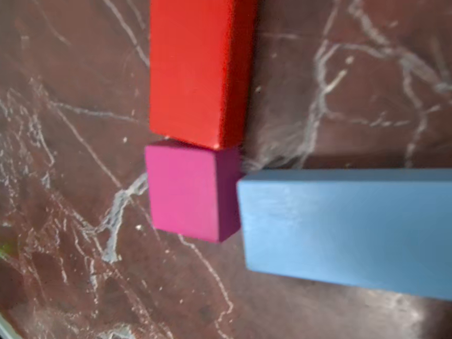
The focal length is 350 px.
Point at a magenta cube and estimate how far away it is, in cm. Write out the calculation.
Position in the image: (193, 176)
Endpoints: (191, 237), (193, 146)
Size in the image = sqrt((193 - 191)^2 + (237 - 146)^2) = 91 px
Real size: about 3.0 cm
Distance = focal length * real size / size in the image = 350 * 3.0 / 91 = 11.5 cm
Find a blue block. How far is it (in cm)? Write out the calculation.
Position in the image: (357, 228)
Endpoints: (347, 285), (351, 170)
Size in the image = sqrt((351 - 347)^2 + (285 - 170)^2) = 115 px
Real size: about 3.0 cm
Distance = focal length * real size / size in the image = 350 * 3.0 / 115 = 9.1 cm
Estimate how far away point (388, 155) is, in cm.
10.0
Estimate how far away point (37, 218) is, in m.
0.196
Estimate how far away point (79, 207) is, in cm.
17.5
